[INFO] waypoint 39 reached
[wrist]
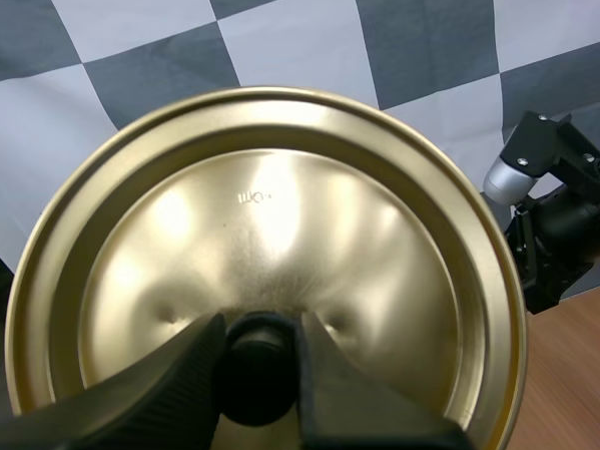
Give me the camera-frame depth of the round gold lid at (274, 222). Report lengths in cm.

Looks like 14.8 centimeters.

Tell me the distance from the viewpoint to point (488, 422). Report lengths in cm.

13.9 centimeters, roughly.

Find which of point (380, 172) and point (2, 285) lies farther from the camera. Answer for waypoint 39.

Point (2, 285), by depth.

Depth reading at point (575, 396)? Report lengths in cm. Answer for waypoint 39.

About 50.9 centimeters.

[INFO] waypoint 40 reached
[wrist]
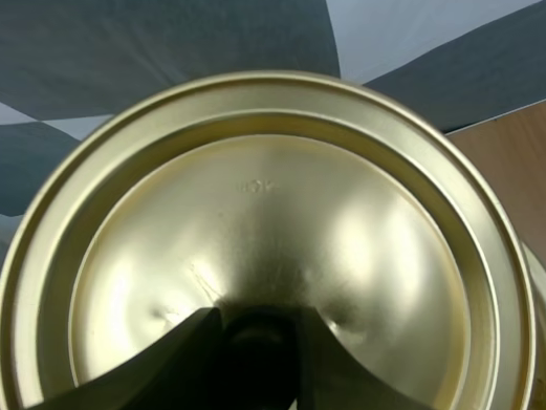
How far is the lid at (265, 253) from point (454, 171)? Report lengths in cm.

Approximately 7.1 centimeters.

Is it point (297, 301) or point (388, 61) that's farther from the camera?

Point (388, 61) is the more distant one.

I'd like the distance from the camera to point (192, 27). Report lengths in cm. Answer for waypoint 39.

Close to 44.2 centimeters.

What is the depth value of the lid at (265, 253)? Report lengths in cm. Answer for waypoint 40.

I'd say 14.3 centimeters.

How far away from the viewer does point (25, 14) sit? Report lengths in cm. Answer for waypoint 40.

14.9 centimeters or so.

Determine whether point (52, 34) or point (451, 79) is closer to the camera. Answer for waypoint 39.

Pretty sure it's point (52, 34).

